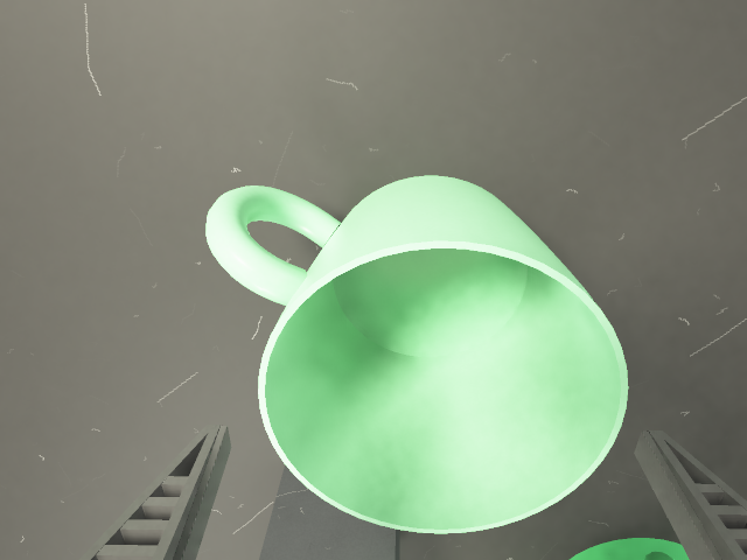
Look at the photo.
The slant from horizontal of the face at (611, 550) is 90 degrees.
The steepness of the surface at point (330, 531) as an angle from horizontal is 90 degrees.
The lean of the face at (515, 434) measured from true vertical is 5 degrees.
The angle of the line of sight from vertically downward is 27 degrees.
